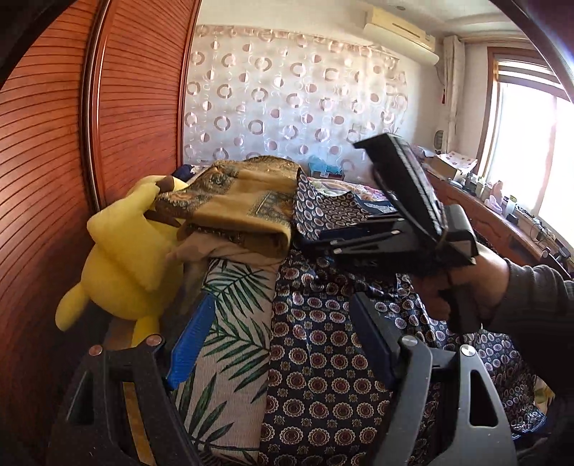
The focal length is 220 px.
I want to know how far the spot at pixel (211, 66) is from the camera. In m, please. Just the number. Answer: 1.463
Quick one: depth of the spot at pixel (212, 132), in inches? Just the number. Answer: 71.6
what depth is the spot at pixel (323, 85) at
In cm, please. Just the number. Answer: 162.5
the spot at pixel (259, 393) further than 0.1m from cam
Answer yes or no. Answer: yes
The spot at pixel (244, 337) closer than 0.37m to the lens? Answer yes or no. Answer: yes
